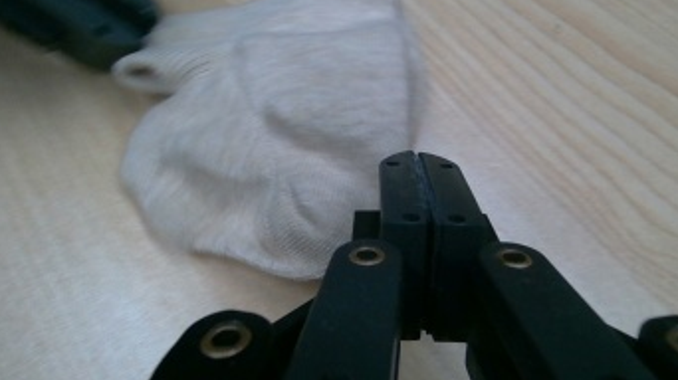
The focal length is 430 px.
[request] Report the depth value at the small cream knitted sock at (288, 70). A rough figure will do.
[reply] In camera coordinates, the small cream knitted sock at (288, 70) has a depth of 11 cm.
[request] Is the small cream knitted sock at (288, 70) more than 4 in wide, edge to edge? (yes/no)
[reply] no
